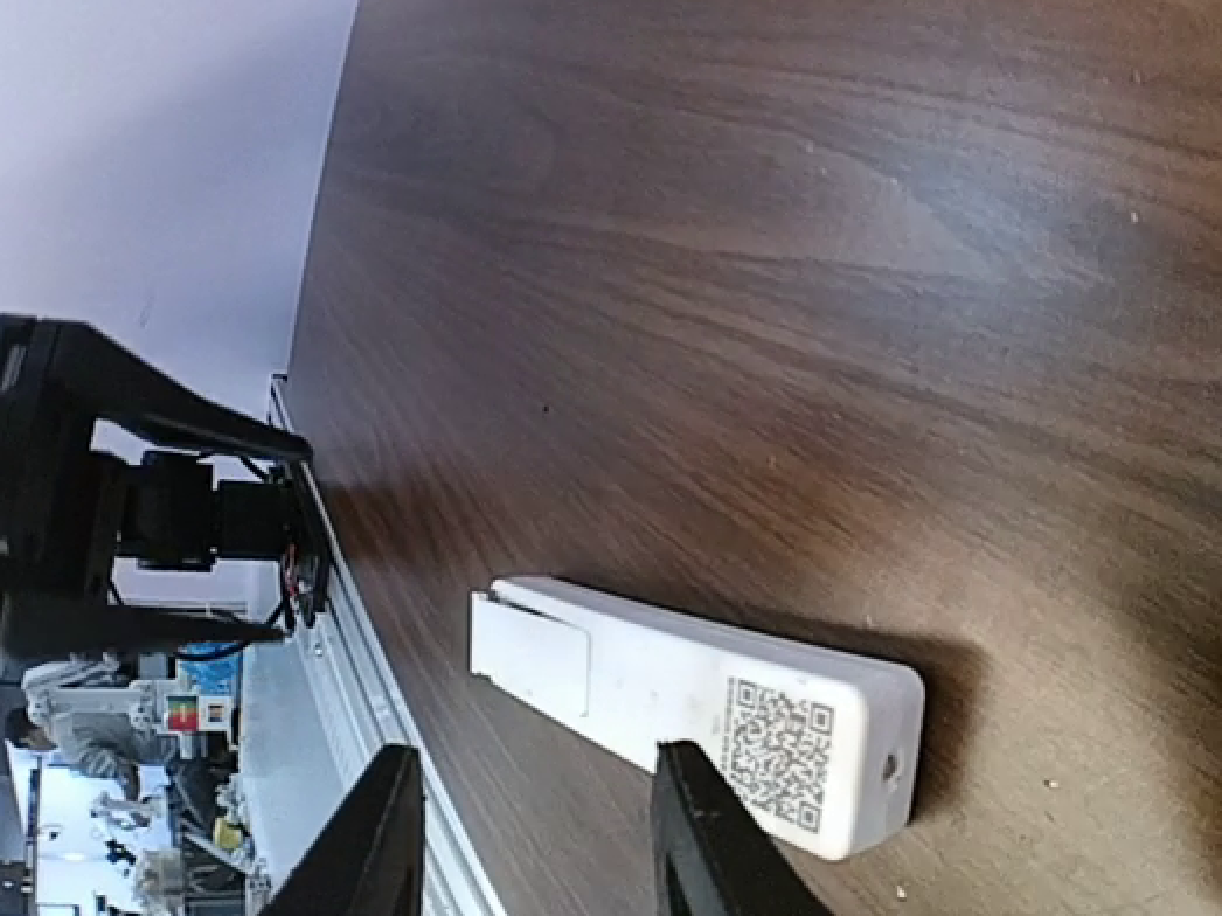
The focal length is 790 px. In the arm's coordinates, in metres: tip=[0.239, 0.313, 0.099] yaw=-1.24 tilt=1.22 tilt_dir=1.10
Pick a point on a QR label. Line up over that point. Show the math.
QR label: at (776, 746)
Where the gripper would land: (853, 722)
Error right in the picture ≈ -0.019 m
Error up in the picture ≈ -0.005 m
Picture right, in the arm's axes = (cos(yaw), sin(yaw)) = (cos(-1.24), sin(-1.24)) = (0.325, -0.946)
Picture up, in the arm's axes = (-sin(yaw), cos(yaw)) = (0.946, 0.325)
Move = error right * picture right + error up * picture up = -0.019 * (0.325, -0.946) + (-0.005) * (0.946, 0.325) = (-0.011, 0.016) m
New position = tip + move = (0.239, 0.313) + (-0.011, 0.016) = (0.228, 0.329) m
Distance to move = sqrt((-0.011)^2 + 0.016^2) = 0.019 m
Lined up before the move (within 0.02 m)? 0.019 < 0.02, so yes
